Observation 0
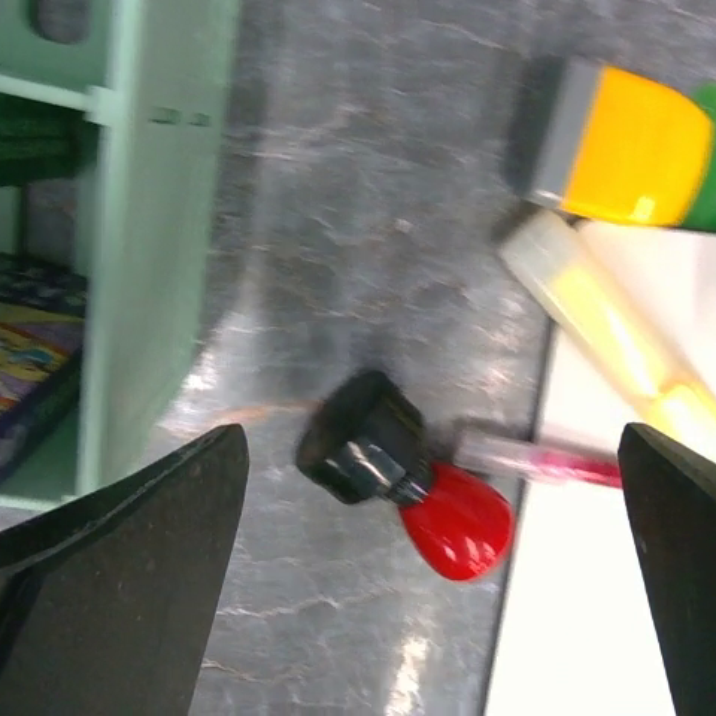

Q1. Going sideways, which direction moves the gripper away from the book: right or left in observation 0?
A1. right

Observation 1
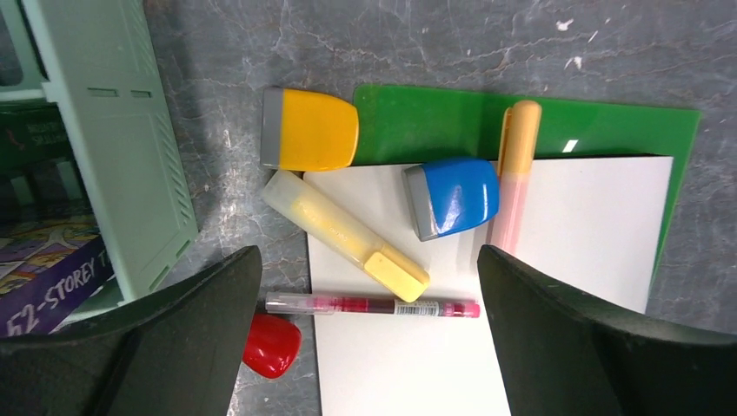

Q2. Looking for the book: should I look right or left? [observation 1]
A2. left

